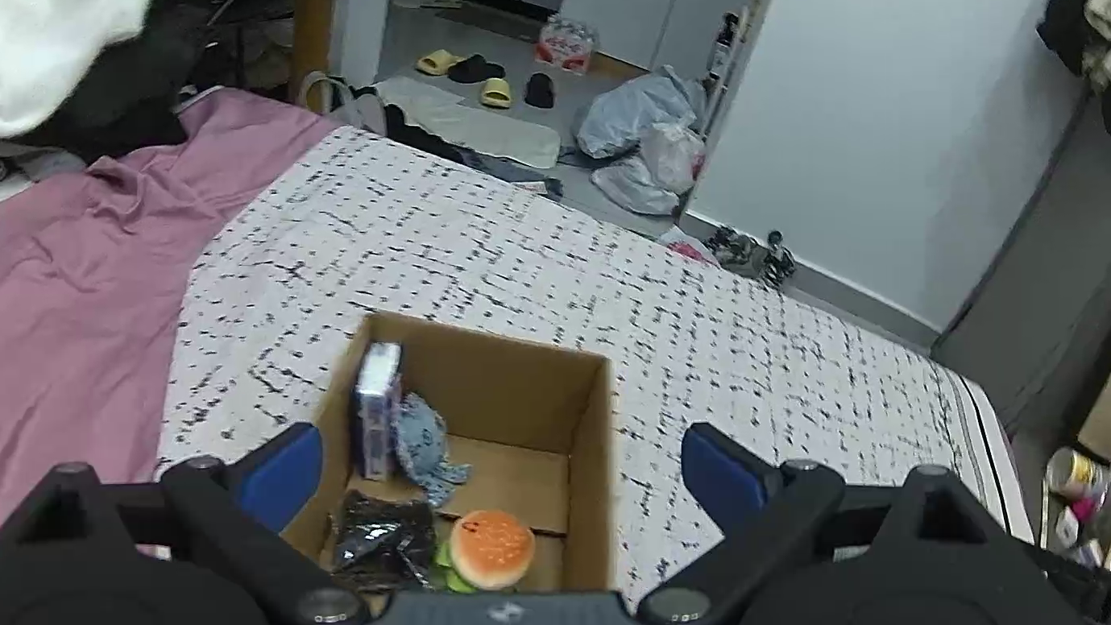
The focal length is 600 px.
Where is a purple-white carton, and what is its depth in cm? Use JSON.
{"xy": [378, 411], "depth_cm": 32.2}
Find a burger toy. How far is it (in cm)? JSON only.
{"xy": [493, 549], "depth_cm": 29.8}
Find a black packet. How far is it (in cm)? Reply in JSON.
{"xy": [384, 536], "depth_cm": 29.1}
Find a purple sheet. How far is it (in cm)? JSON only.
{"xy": [21, 314], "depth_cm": 38.1}
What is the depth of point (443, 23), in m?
2.676
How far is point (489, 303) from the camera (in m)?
0.530
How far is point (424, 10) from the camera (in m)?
2.782
